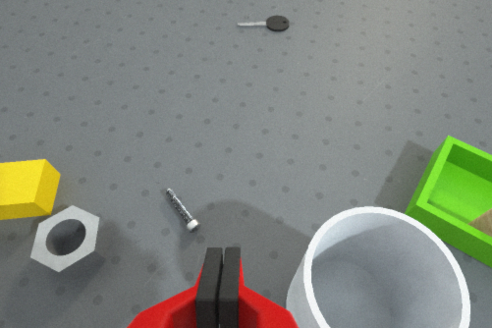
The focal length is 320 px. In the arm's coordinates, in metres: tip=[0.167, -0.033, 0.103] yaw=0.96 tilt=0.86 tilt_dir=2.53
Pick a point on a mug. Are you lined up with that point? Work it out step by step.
Mug: at (378, 278)
Spot straight below the gripper: (235, 305)
Gap right in the picture ≈ 0.090 m
Gap up in the picture ≈ 0.013 m
Picture right, in the arm's axes = (cos(yaw), sin(yaw)) = (cos(0.96), sin(0.96)) = (0.574, 0.819)
Picture up, in the arm's axes = (-sin(yaw), cos(yaw)) = (-0.819, 0.574)
Move = gap right * picture right + gap up * picture up = 0.090 * (0.574, 0.819) + 0.013 * (-0.819, 0.574) = (0.041, 0.081) m
Target = tip + move = (0.167, -0.033) + (0.041, 0.081) = (0.208, 0.048) m
Distance to move = sqrt(0.041^2 + 0.081^2) = 0.091 m
Lined up (within 0.02 m)? 0.091 >= 0.02, so no
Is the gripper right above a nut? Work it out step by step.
Nut: at (62, 232)
Spot straight below the gripper: (235, 305)
Gap right in the picture ≈ -0.118 m
Gap up in the picture ≈ 0.046 m
Picture right, in the arm's axes = (cos(yaw), sin(yaw)) = (cos(0.96), sin(0.96)) = (0.574, 0.819)
Picture up, in the arm's axes = (-sin(yaw), cos(yaw)) = (-0.819, 0.574)
Move = gap right * picture right + gap up * picture up = -0.118 * (0.574, 0.819) + 0.046 * (-0.819, 0.574) = (-0.105, -0.070) m
Target = tip + move = (0.167, -0.033) + (-0.105, -0.070) = (0.062, -0.103) m
Distance to move = sqrt((-0.105)^2 + (-0.070)^2) = 0.126 m
Lined up (within 0.02 m)? 0.126 >= 0.02, so no
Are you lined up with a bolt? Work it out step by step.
Bolt: at (183, 211)
Spot straight below the gripper: (235, 305)
Gap right in the picture ≈ -0.038 m
Gap up in the picture ≈ 0.061 m
Picture right, in the arm's axes = (cos(yaw), sin(yaw)) = (cos(0.96), sin(0.96)) = (0.574, 0.819)
Picture up, in the arm's axes = (-sin(yaw), cos(yaw)) = (-0.819, 0.574)
Move = gap right * picture right + gap up * picture up = -0.038 * (0.574, 0.819) + 0.061 * (-0.819, 0.574) = (-0.072, 0.004) m
Target = tip + move = (0.167, -0.033) + (-0.072, 0.004) = (0.095, -0.029) m
Distance to move = sqrt((-0.072)^2 + 0.004^2) = 0.072 m
Lined up (within 0.02 m)? 0.072 >= 0.02, so no
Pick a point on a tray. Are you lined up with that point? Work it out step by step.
Tray: at (478, 191)
Spot straight below the gripper: (235, 305)
Gap right in the picture ≈ 0.183 m
Gap up in the picture ≈ 0.077 m
Picture right, in the arm's axes = (cos(yaw), sin(yaw)) = (cos(0.96), sin(0.96)) = (0.574, 0.819)
Picture up, in the arm's axes = (-sin(yaw), cos(yaw)) = (-0.819, 0.574)
Move = gap right * picture right + gap up * picture up = 0.183 * (0.574, 0.819) + 0.077 * (-0.819, 0.574) = (0.042, 0.194) m
Target = tip + move = (0.167, -0.033) + (0.042, 0.194) = (0.209, 0.161) m
Distance to move = sqrt(0.042^2 + 0.194^2) = 0.198 m
Lined up (within 0.02 m)? 0.198 >= 0.02, so no
